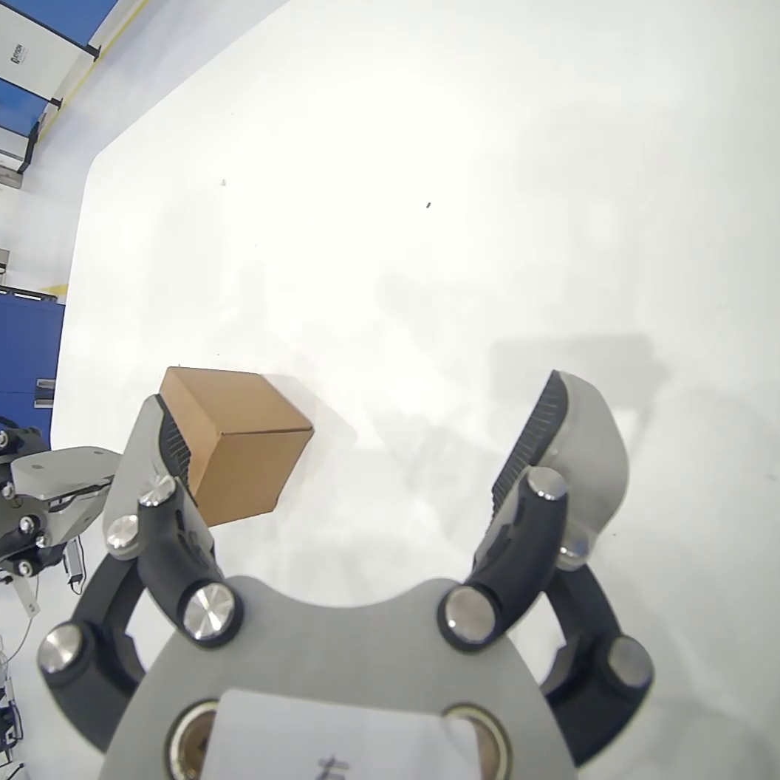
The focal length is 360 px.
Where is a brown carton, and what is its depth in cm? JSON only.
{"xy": [245, 437], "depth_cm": 20.9}
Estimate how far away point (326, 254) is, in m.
0.27
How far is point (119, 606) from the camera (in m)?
0.07
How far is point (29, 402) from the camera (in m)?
1.12
